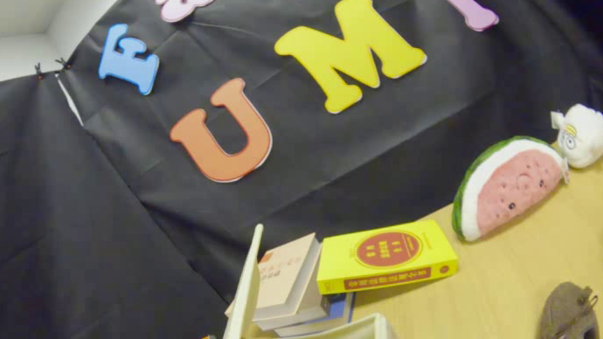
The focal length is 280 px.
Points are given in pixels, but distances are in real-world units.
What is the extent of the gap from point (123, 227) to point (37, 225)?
31.6 cm

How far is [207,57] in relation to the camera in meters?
0.801

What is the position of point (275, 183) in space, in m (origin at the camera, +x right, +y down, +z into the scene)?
(-0.079, 0.051, 0.862)

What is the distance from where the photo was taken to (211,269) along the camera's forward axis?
0.930 metres

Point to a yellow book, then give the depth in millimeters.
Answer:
[386,257], 485 millimeters

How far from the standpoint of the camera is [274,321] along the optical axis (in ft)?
1.551

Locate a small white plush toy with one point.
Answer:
(583,134)

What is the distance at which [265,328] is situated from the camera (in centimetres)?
48.6

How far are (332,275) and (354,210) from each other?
1.272 ft

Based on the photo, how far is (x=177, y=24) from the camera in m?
0.778

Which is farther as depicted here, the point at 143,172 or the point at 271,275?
the point at 143,172

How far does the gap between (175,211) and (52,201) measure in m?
0.445

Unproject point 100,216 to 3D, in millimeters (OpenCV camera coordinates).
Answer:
(-664, 163, 756)

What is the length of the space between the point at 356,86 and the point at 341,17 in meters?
0.250

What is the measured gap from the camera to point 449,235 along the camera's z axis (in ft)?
1.808

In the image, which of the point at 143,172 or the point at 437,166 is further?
the point at 143,172

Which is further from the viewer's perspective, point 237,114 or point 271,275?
point 237,114

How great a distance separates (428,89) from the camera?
0.721 m

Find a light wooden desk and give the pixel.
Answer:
(487, 328)

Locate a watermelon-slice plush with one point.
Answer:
(506, 189)

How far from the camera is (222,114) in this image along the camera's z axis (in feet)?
2.767
